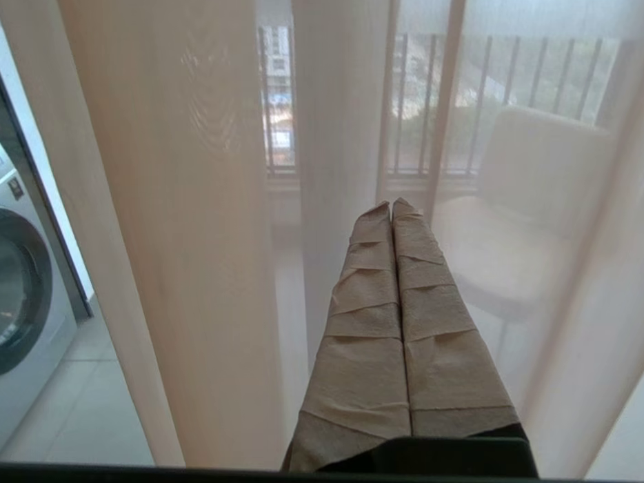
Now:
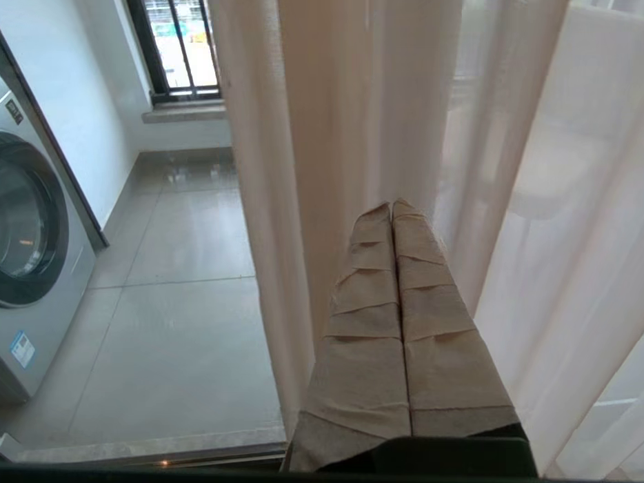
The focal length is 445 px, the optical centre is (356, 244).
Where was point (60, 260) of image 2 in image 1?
[36, 333]
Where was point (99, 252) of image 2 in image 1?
[82, 323]
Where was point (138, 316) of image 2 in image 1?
[107, 393]
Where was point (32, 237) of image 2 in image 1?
[12, 309]
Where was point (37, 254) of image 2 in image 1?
[13, 326]
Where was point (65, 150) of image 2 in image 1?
[61, 222]
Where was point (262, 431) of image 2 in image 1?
out of view
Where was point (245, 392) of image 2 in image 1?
out of view
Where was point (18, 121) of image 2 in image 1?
[17, 197]
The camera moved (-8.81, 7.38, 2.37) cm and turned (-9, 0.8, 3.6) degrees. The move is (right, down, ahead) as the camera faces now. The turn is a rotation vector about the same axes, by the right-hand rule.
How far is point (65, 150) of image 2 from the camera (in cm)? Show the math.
Same point in image 1: (61, 222)
Lens distortion: small
With the camera's turn undone = (61, 222) rotated by (9, -0.8, -3.6) degrees = (44, 170)
Parallax in x = 44 - 65 = -21 px
Pixels from centre = 44 - 356 = -312 px
Depth = (focal length * move right - pixels from centre * move ahead) / parallax = (445 * (-8.81) - (-312) * 2.37) / (-21) = (-3920.45 - (-739.44)) / (-21) = -3181.01 / (-21) = 151.5 cm
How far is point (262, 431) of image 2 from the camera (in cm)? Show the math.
Same point in image 1: out of view, so can't triangulate
Estimated depth ~ 121.8 cm
